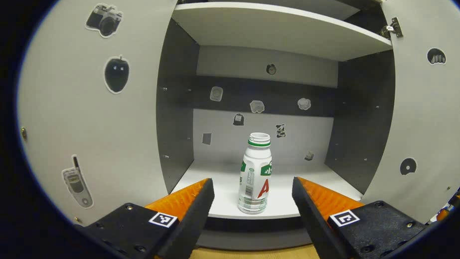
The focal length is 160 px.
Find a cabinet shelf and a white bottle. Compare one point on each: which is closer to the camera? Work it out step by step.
Cabinet shelf: pixel (280, 210), depth: about 27.9 cm
White bottle: pixel (255, 180), depth: about 24.8 cm
Comparison: 24.8 < 27.9
Answer: white bottle
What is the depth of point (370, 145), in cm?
32.1
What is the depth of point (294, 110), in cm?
51.4
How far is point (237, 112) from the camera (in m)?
0.50
